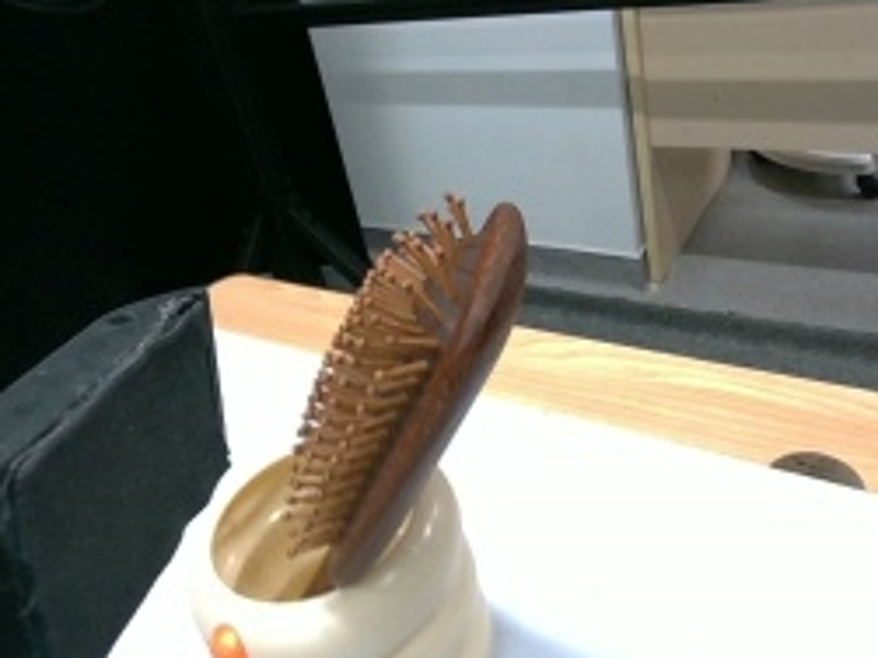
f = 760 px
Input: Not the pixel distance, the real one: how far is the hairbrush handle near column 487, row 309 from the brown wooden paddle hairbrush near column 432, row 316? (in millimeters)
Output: Approximately 16mm.
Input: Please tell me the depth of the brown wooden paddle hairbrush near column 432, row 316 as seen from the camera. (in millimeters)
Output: Approximately 197mm.
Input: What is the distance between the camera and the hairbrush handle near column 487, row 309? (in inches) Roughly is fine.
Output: Approximately 7in.
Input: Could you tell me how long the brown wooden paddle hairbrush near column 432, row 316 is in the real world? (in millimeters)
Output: Approximately 109mm.
